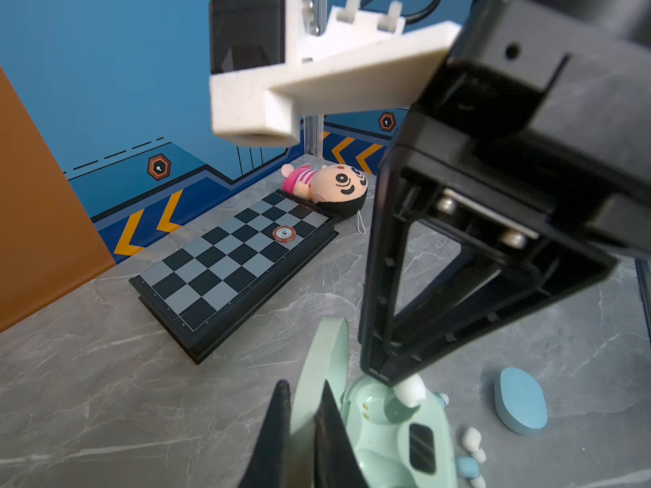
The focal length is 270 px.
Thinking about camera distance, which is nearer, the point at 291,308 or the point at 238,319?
the point at 238,319

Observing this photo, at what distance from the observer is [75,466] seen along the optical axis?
25.2 cm

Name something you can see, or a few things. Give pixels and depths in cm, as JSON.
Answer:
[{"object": "mint green charging case", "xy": [400, 427], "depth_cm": 10.7}, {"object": "mint earbud", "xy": [409, 391], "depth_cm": 11.5}, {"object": "poker chip", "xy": [283, 233], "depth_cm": 46.2}, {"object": "chessboard", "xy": [234, 258], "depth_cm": 41.7}]

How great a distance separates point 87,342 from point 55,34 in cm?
37.5

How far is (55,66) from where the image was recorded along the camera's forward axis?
0.322m

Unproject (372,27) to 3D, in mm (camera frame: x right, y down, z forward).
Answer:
(17, -76, 102)

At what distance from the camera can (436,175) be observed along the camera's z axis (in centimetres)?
7.4

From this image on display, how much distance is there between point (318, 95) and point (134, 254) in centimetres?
54.4

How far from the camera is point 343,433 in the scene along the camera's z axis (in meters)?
0.070

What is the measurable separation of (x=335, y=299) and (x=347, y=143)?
51.0 cm

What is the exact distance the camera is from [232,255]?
0.421 metres

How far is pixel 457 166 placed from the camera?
0.074m

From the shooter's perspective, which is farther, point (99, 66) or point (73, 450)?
point (99, 66)

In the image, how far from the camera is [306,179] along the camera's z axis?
541 millimetres

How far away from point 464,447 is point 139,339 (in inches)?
15.75

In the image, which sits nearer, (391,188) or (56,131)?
(391,188)

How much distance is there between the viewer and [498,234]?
3.22 inches

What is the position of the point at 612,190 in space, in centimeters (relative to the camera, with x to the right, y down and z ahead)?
(6.3, -1.1, 6.6)
